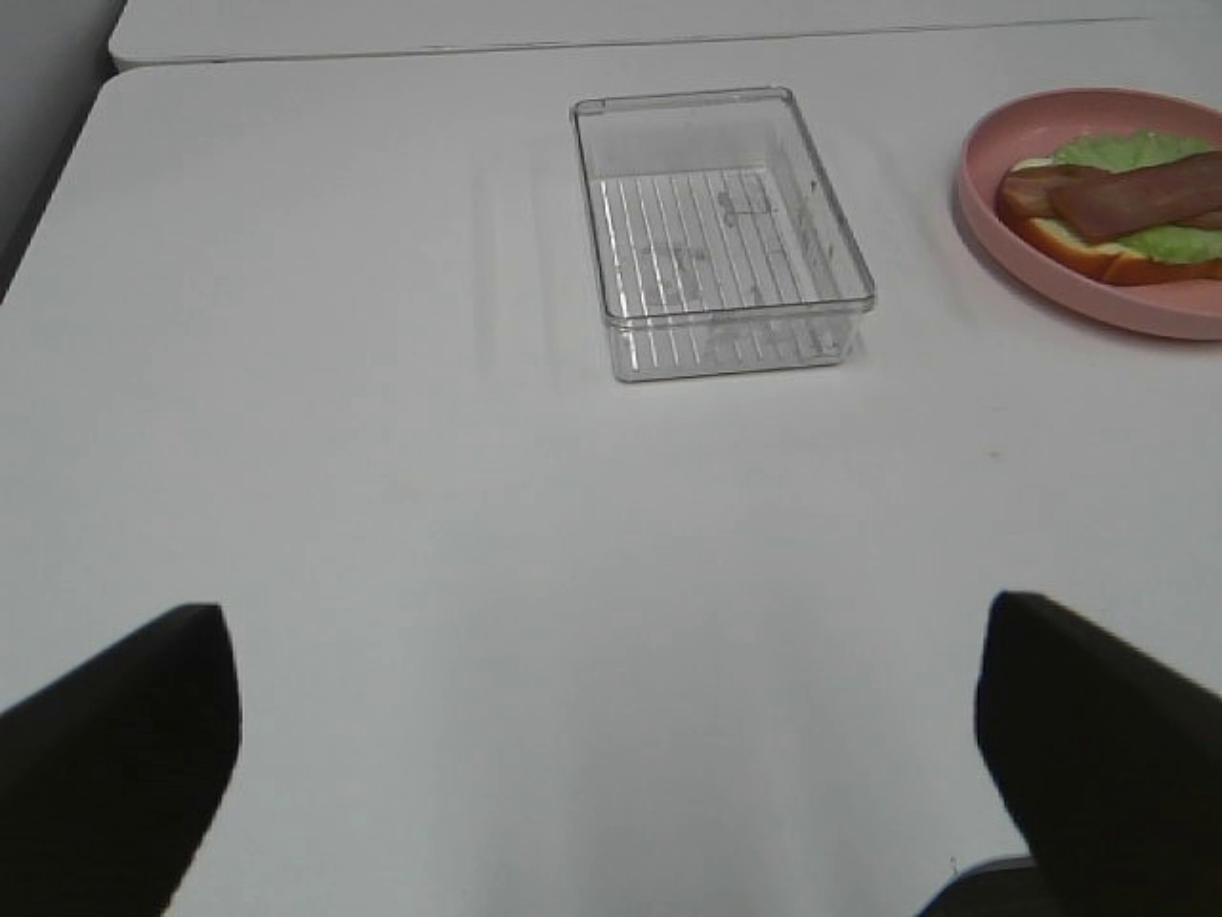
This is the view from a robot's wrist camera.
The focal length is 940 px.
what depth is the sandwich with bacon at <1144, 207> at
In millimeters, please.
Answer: It's about 519 millimetres away.
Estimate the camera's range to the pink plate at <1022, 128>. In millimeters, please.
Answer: Roughly 595 millimetres.
